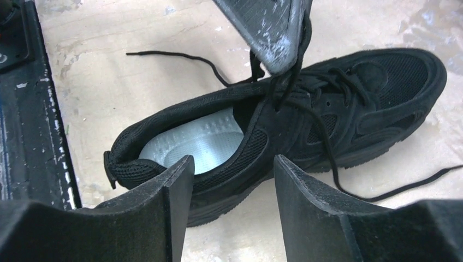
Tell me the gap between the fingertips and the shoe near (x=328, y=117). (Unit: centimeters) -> 7.6
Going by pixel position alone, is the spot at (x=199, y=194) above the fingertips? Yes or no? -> no
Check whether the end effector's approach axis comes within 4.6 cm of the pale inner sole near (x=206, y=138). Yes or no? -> yes
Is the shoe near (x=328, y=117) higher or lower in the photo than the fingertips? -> higher
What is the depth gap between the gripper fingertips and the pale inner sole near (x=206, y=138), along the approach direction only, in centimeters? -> 1.9
